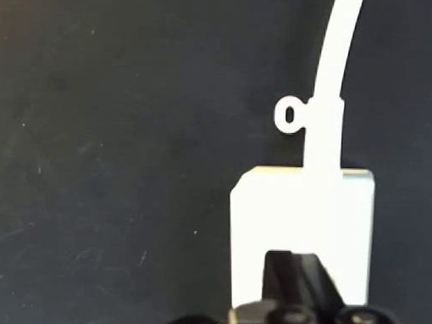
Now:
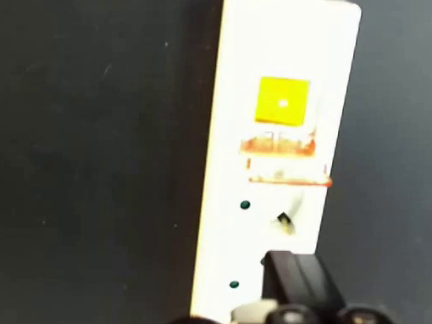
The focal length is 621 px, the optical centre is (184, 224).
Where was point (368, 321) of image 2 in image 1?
on the gripper
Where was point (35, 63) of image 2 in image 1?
[83, 250]
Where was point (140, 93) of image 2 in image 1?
[177, 276]
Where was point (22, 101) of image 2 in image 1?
[76, 283]
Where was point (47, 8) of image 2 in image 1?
[87, 204]
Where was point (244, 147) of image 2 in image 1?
out of view
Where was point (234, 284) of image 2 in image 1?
out of view
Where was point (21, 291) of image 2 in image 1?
out of view
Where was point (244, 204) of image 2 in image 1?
out of view
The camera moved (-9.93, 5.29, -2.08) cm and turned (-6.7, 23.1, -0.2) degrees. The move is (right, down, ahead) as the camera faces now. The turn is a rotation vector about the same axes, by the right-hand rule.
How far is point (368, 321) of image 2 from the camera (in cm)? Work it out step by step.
Match in image 1: it moves with the camera, so can't triangulate
Depth by eye ≈ 12.7 cm
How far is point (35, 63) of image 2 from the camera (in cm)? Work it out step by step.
Match in image 1: (83, 250)
Lens distortion: small
Without the rotation = (83, 250) rotated by (6.7, -23.1, 0.2) degrees = (-210, 174)
Shift in x = -210 − 35 = -245 px
Pixels from centre = -210 − 184 = -394 px
Depth = (focal length × move right − pixels from centre × move ahead) / shift = (621 × (-9.93) − (-394) × (-2.08)) / (-245) = (-6166.53 − 819.52) / (-245) = -6986.05 / (-245) = 28.5 cm
